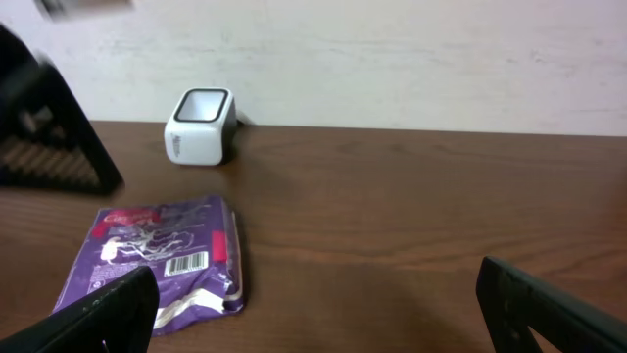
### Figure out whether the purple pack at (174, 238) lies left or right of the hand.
Left.

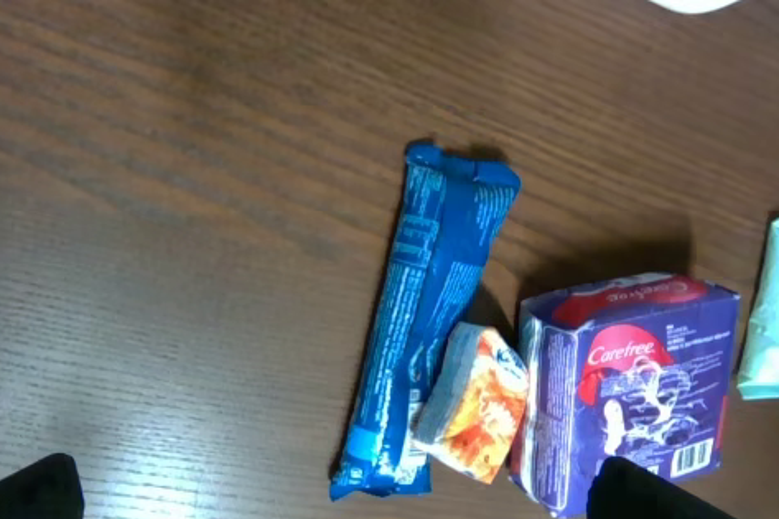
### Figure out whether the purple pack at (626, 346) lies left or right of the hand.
Right.

